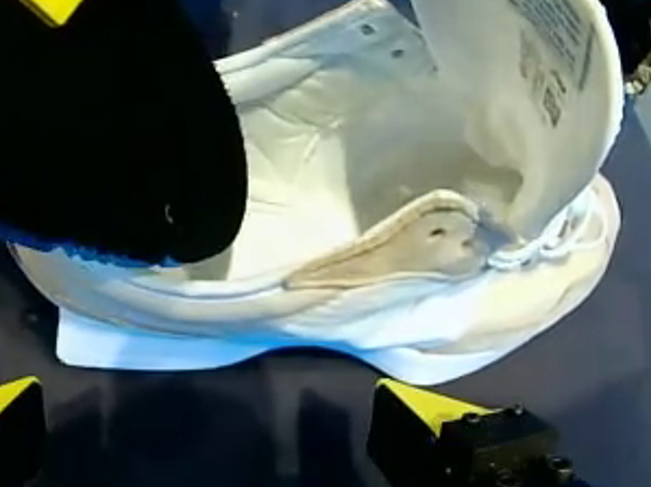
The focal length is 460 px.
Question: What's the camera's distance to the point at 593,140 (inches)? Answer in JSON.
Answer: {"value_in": 3.2}

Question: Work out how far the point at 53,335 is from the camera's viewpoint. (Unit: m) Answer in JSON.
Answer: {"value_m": 0.169}

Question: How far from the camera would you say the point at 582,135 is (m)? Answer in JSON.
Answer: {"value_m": 0.084}

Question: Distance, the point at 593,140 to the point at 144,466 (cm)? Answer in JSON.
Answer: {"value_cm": 18.4}

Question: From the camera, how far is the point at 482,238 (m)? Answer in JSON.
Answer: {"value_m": 0.120}

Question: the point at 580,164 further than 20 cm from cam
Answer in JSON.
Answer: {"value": false}

